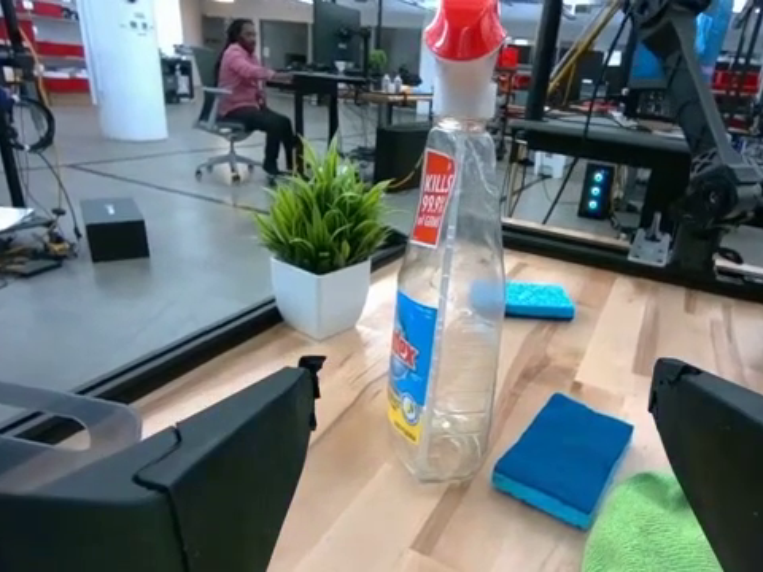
1. What move in the plane perpendicular to the gripper's axis makes the tool tip face the dark blue sponge at x=565, y=458 head-on in cm?
6.8 right, 15.6 down
2. Euclidean distance, fingertips → the small potted plant at x=325, y=239 in cm? Number only.
34.1
3. Would the dark blue sponge at x=565, y=458 remain out ahead of the end effector after it moves 10 cm forward? Return a boolean.
true
